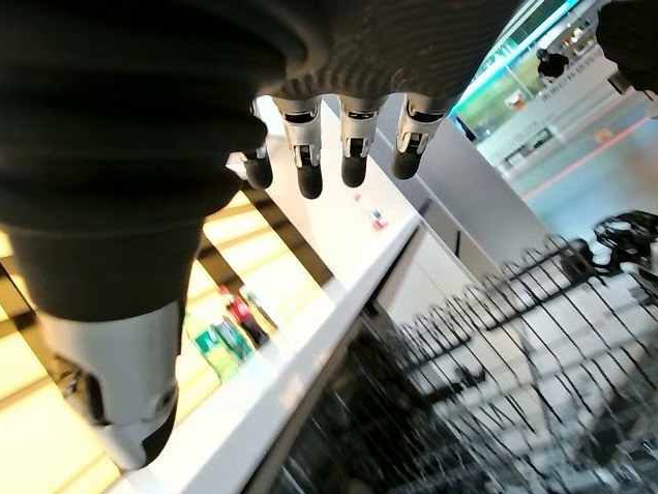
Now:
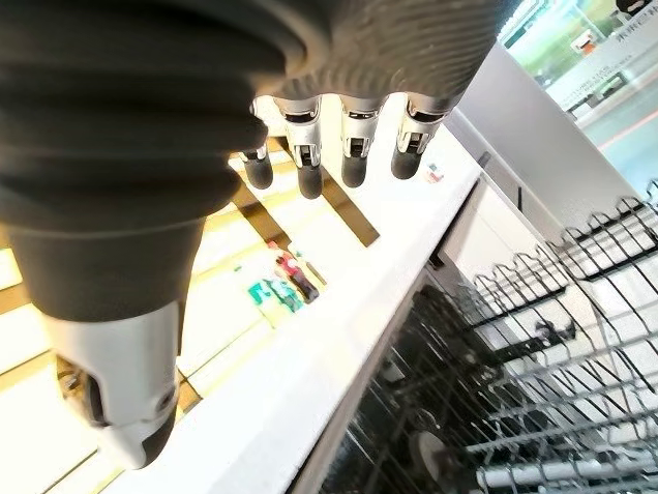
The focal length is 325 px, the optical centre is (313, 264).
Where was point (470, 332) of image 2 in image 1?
[402, 378]
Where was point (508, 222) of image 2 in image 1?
[444, 267]
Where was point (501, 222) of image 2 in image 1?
[436, 267]
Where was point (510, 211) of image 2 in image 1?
[447, 257]
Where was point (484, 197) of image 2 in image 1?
[422, 244]
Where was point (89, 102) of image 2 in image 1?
on the gripper
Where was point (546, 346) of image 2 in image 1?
[463, 388]
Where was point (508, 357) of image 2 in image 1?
[434, 399]
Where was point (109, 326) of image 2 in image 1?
on the gripper
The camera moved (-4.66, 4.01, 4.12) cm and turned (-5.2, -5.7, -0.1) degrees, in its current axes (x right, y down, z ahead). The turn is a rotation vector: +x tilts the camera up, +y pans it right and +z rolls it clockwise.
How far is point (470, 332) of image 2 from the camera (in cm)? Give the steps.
Same point in image 1: (402, 378)
Lens distortion: small
With the camera's turn undone = (402, 378) rotated by (5.2, 5.7, 0.1) degrees = (435, 349)
Parallax in x = 435 - 470 = -35 px
Pixels from centre = 435 - 313 = 122 px
Depth = (focal length * move right - pixels from centre * move ahead) / parallax = (325 * (-4.66) - 122 * 4.12) / (-35) = (-1514.5 - 502.64) / (-35) = -2017.14 / (-35) = 57.6 cm
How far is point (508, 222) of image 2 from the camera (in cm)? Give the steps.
Same point in image 1: (444, 267)
Lens distortion: small
With the camera's turn undone = (444, 267) rotated by (5.2, 5.7, 0.1) degrees = (484, 237)
Parallax in x = 484 - 508 = -24 px
Pixels from centre = 484 - 313 = 171 px
Depth = (focal length * move right - pixels from centre * move ahead) / parallax = (325 * (-4.66) - 171 * 4.12) / (-24) = (-1514.5 - 704.52) / (-24) = -2219.02 / (-24) = 92.5 cm
